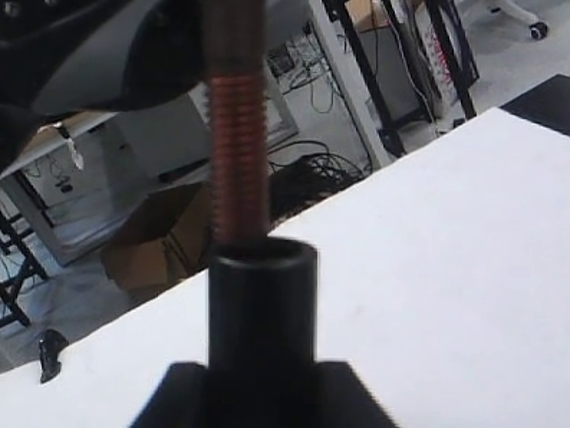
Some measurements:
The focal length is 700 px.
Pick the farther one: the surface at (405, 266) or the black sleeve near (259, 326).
The surface at (405, 266)
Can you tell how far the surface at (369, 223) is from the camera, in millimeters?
640 mm
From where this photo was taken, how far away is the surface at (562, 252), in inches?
19.5 in
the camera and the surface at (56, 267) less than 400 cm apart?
Yes
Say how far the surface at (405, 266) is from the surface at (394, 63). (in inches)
76.7 in
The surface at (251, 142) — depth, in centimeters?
10.0 cm
